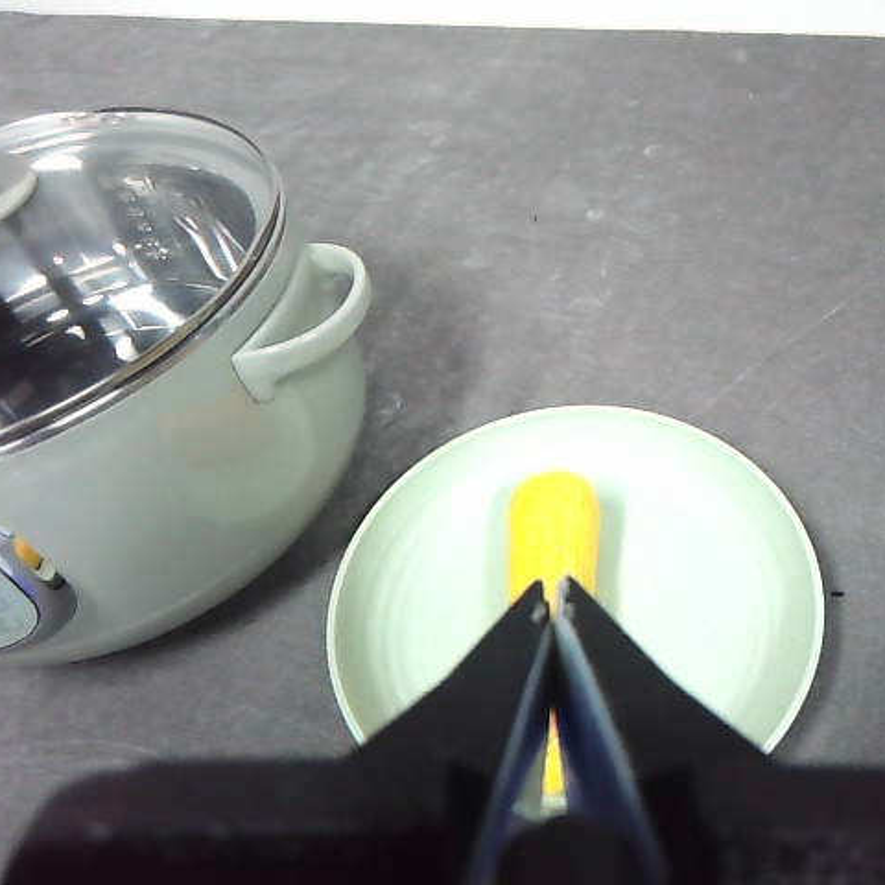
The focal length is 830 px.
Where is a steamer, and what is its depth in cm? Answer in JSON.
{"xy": [152, 480], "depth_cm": 30.0}
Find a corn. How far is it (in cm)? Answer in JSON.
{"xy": [555, 526], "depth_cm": 34.0}
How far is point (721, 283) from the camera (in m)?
0.492
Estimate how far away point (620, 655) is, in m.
0.102
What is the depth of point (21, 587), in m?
0.295
